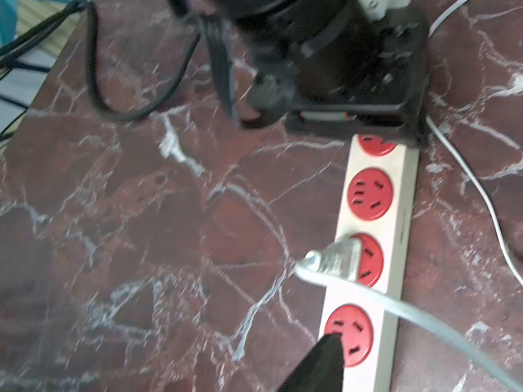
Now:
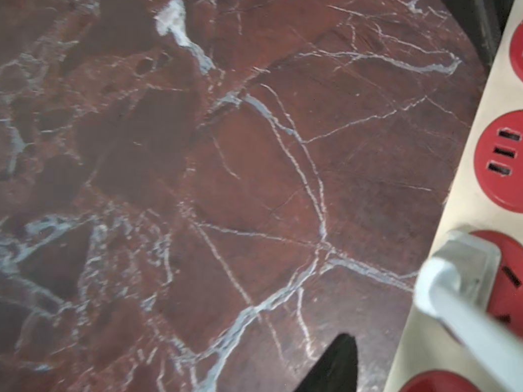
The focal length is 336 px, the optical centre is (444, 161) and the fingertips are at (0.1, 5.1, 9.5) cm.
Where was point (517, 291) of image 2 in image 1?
[372, 259]
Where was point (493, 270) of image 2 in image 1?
[358, 252]
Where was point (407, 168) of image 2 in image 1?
[326, 206]
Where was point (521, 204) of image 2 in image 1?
[370, 217]
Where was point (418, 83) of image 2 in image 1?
[325, 154]
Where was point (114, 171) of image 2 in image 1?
[157, 249]
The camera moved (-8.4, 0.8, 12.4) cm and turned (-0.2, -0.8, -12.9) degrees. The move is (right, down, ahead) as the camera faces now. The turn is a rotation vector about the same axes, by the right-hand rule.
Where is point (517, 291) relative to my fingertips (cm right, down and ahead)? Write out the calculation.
Same point in image 1: (372, 259)
Lens distortion: small
Corrected for the turn = (372, 259) rotated by (0.2, 0.8, 12.9) degrees = (357, 239)
Disparity in x = 357 - 517 = -160 px
Pixels from centre = 357 - 444 = -87 px
Depth = (focal length * move right - pixels from centre * move ahead) / disparity = (336 * (-8.4) - (-87) * 12.4) / (-160) = (-2822.4 - (-1078.8)) / (-160) = -1743.6 / (-160) = 10.9 cm
Right of the camera ≈ 2.4 cm
Down from the camera ≈ 3.9 cm
From the fingertips = (right, down, depth) - fingertips = (2.4, 3.9, 10.9) - (0.1, 5.1, 9.5) = (2.3, -1.2, 1.4) cm
Between the fingers? no
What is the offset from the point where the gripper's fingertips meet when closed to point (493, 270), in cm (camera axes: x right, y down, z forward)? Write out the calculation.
Same point in image 1: (358, 252)
Lens distortion: small
Corrected for the turn = (358, 252) rotated by (0.2, 0.8, 12.9) degrees = (345, 230)
Disparity in x = 345 - 493 = -148 px
Pixels from centre = 345 - 444 = -99 px
Depth = (focal length * move right - pixels from centre * move ahead) / disparity = (336 * (-8.4) - (-99) * 12.4) / (-148) = (-2822.4 - (-1227.6)) / (-148) = -1594.8 / (-148) = 10.8 cm
Right of the camera ≈ 1.6 cm
Down from the camera ≈ 3.2 cm
From the fingertips = (right, down, depth) - fingertips = (1.6, 3.2, 10.8) - (0.1, 5.1, 9.5) = (1.5, -1.9, 1.3) cm
Between the fingers? no
